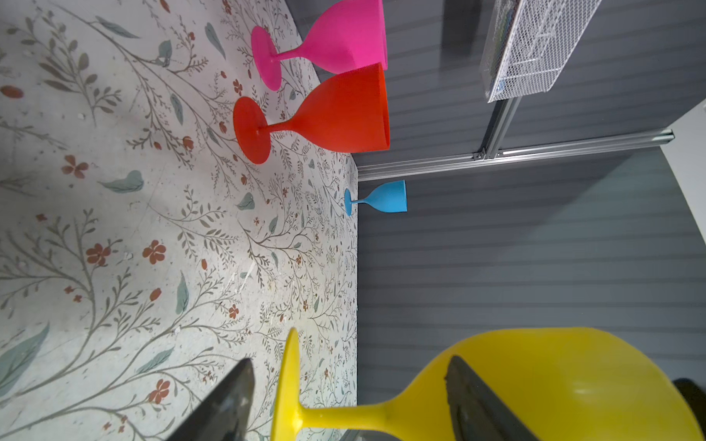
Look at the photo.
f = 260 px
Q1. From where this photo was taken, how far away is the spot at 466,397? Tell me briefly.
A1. The range from the camera to the spot at 466,397 is 3.1 inches.

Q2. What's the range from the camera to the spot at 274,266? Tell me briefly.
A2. In camera coordinates, the spot at 274,266 has a depth of 14.0 inches.

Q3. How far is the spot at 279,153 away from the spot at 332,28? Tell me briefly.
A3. distance from the spot at 279,153 to the spot at 332,28 is roughly 6.6 inches

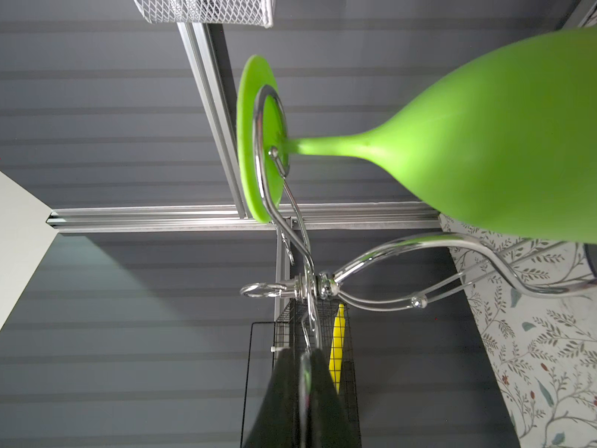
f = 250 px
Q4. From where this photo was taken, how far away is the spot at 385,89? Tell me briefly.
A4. The range from the camera to the spot at 385,89 is 15.3 inches.

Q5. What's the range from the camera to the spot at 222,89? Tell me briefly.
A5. In camera coordinates, the spot at 222,89 has a depth of 14.8 inches.

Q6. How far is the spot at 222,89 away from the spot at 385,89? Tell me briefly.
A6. distance from the spot at 222,89 to the spot at 385,89 is roughly 9.9 inches

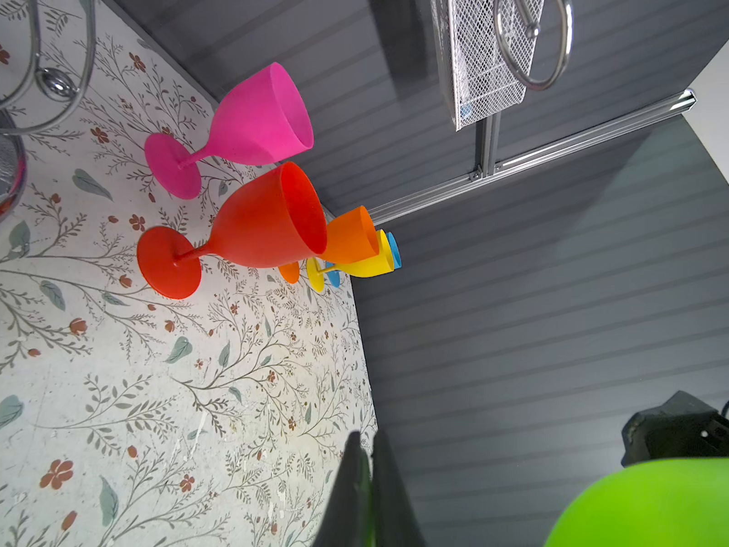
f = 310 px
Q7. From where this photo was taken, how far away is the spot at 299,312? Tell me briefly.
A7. The range from the camera to the spot at 299,312 is 22.0 inches.

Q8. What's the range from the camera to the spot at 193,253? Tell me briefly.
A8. In camera coordinates, the spot at 193,253 has a depth of 12.8 inches.

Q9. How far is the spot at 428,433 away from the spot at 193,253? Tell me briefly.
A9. distance from the spot at 428,433 to the spot at 193,253 is roughly 28.4 inches

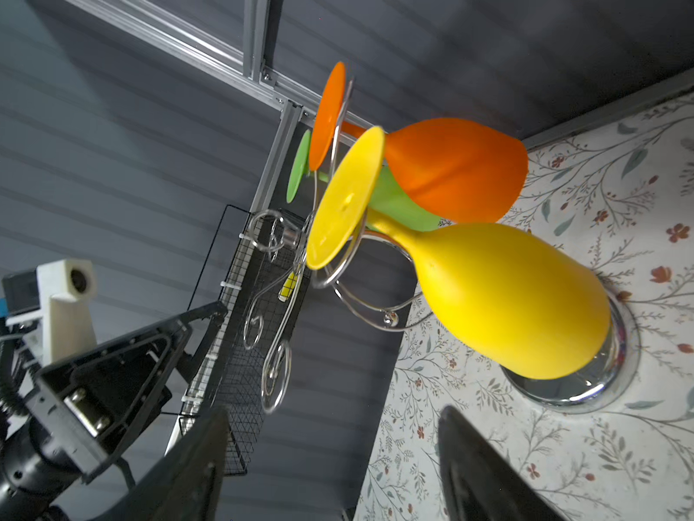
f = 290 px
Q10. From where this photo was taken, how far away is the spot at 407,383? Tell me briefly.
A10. The range from the camera to the spot at 407,383 is 22.9 inches.

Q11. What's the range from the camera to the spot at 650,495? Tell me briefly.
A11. In camera coordinates, the spot at 650,495 has a depth of 10.2 inches.

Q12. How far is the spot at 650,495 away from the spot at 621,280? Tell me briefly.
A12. distance from the spot at 650,495 to the spot at 621,280 is roughly 6.9 inches

